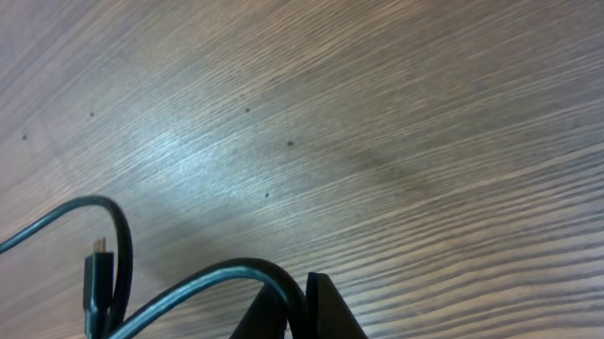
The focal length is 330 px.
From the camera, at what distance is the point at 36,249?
14.66 inches

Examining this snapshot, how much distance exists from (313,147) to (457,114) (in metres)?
0.100

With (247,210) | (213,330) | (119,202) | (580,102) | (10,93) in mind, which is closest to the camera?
(580,102)

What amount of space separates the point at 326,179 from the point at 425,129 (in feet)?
0.254

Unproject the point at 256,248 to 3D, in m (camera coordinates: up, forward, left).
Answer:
(-0.065, 0.273, 0.038)

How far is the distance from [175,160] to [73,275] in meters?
0.194

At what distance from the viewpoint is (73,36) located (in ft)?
1.046

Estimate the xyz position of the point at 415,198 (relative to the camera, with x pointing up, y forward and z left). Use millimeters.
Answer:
(-20, 225, -78)

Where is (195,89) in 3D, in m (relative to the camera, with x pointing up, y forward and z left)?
(0.067, 0.277, 0.090)

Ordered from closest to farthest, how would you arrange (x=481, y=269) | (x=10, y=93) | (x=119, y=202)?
(x=481, y=269) → (x=119, y=202) → (x=10, y=93)

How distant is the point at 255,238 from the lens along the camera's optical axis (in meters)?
0.272

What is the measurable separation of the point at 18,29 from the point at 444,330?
491 millimetres

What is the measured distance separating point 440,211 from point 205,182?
18.7 cm

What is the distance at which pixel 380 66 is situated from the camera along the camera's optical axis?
22.4cm

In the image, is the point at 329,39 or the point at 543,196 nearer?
the point at 543,196

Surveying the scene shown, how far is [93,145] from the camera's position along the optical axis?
0.324 meters

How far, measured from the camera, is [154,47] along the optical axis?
11.29 inches

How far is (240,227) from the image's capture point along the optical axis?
0.276 m

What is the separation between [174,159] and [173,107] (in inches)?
1.82

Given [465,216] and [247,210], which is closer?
[465,216]

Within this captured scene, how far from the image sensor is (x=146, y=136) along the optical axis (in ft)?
0.984

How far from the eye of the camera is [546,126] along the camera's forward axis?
0.195 m

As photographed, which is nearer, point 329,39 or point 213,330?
point 329,39
